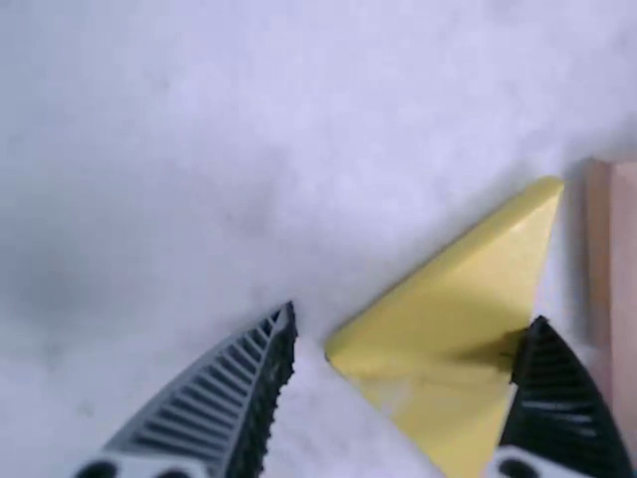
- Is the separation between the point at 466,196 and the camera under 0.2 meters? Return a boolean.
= true
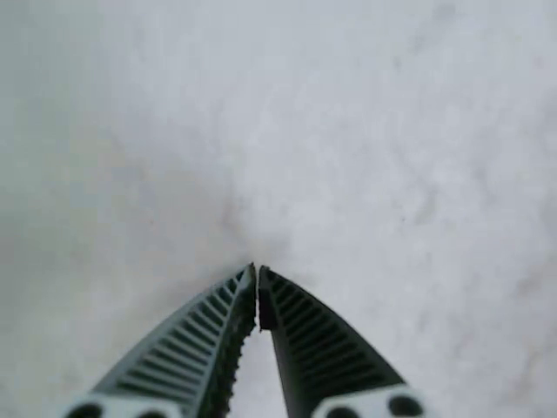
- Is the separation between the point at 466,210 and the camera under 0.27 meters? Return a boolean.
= true
